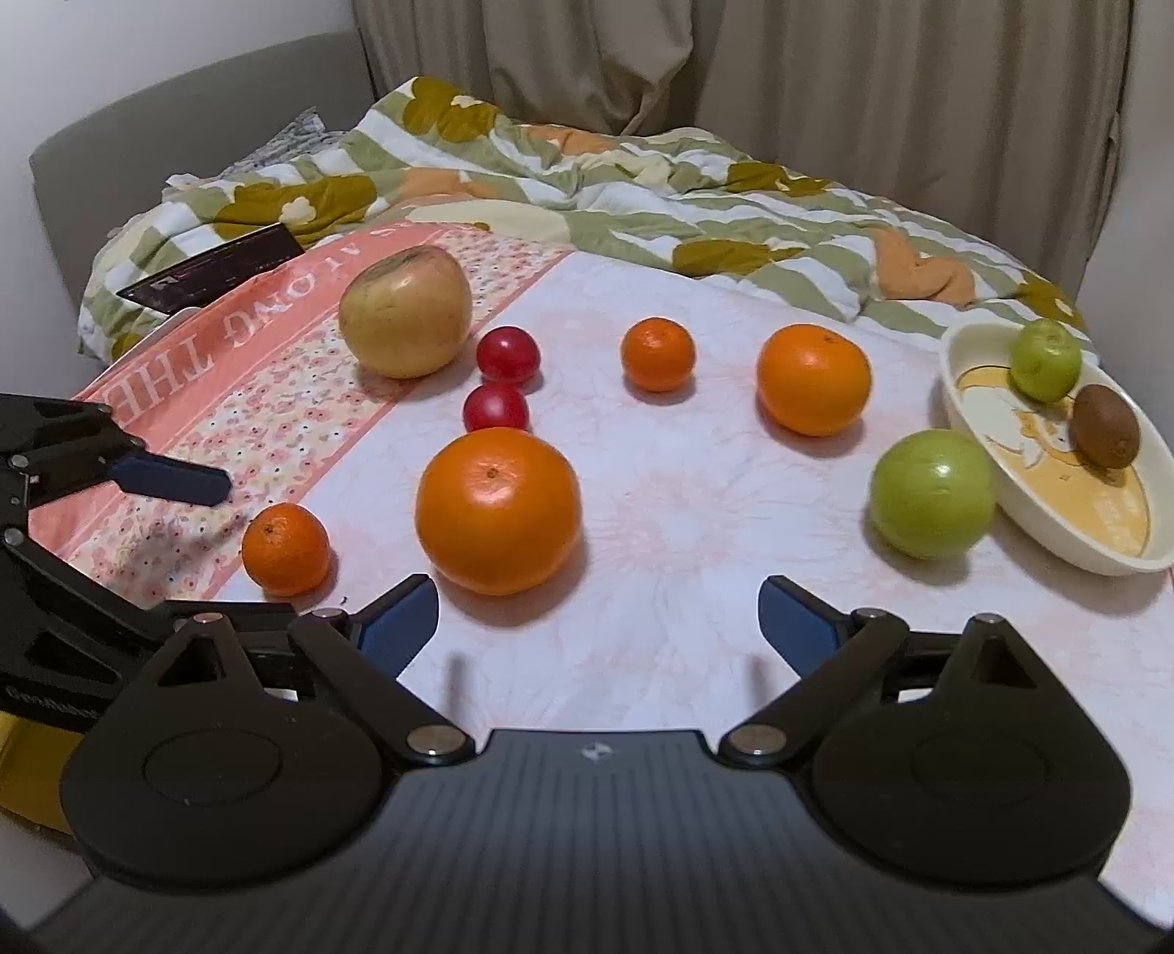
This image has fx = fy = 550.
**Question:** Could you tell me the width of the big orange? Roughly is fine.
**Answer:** roughly 2 inches

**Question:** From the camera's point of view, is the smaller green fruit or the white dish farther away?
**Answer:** the smaller green fruit

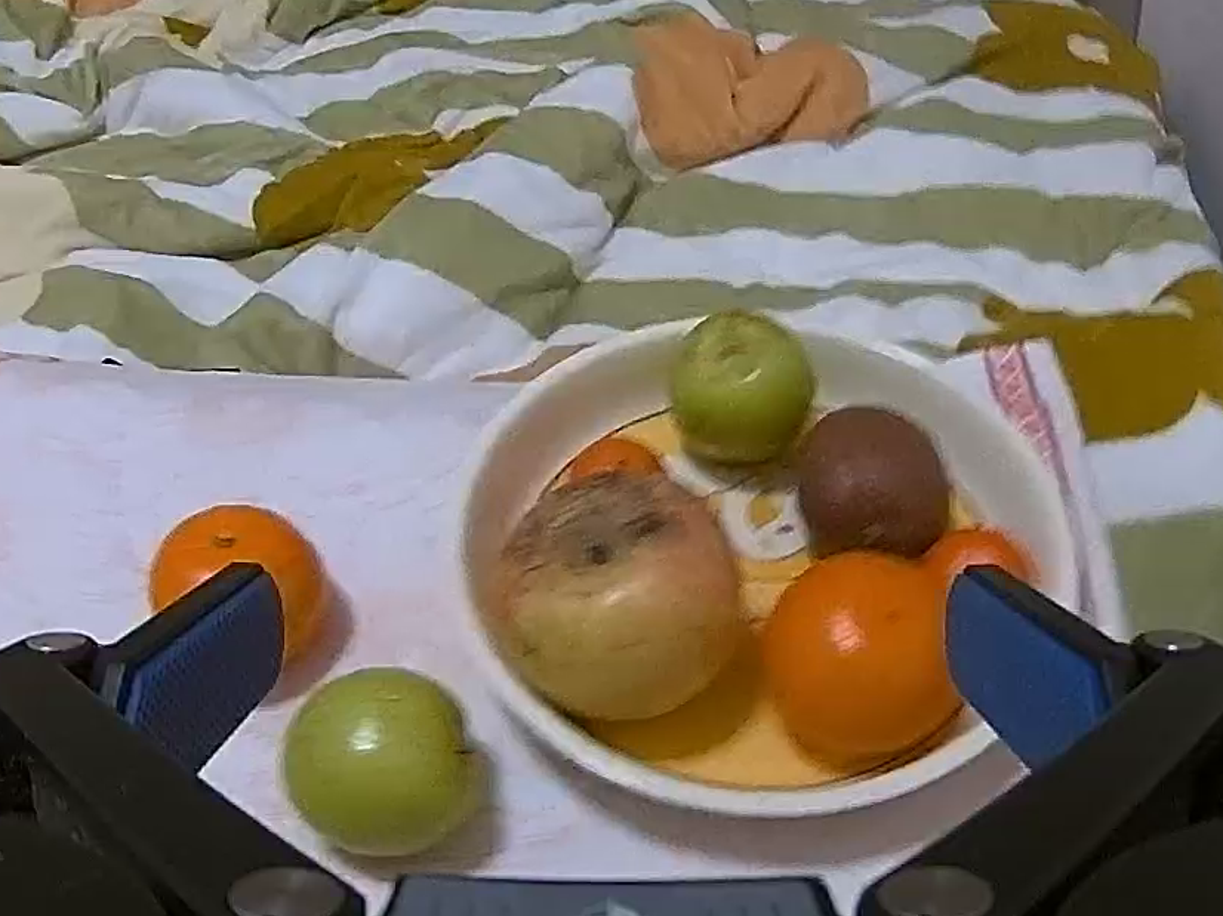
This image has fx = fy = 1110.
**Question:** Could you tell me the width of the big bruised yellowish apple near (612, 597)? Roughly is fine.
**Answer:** roughly 3 inches

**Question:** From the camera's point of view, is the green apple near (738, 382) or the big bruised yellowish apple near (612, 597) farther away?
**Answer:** the green apple

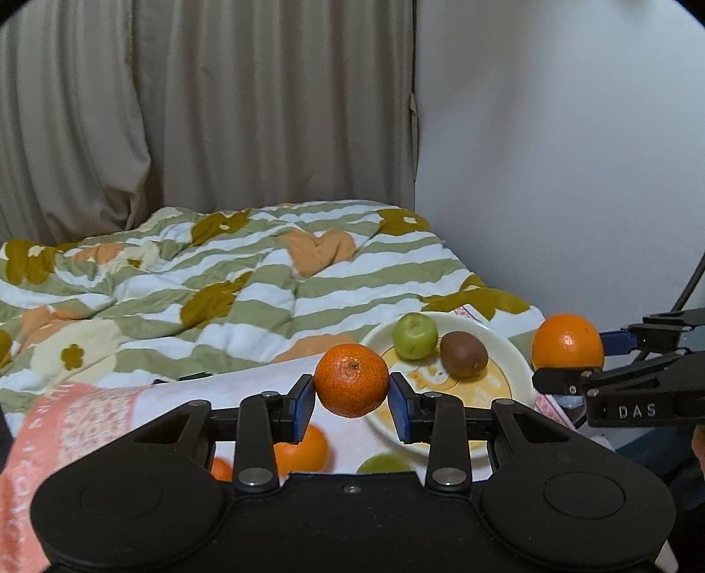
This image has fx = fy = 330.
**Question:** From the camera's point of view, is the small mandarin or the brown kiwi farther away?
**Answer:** the brown kiwi

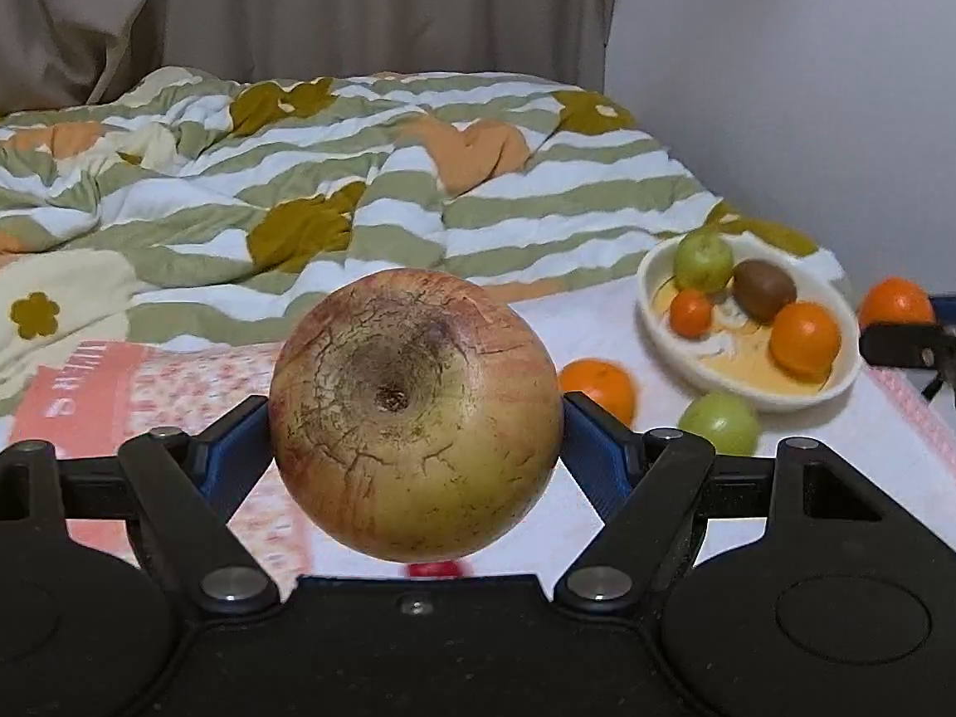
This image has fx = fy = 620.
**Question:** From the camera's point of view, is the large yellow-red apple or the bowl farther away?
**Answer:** the bowl

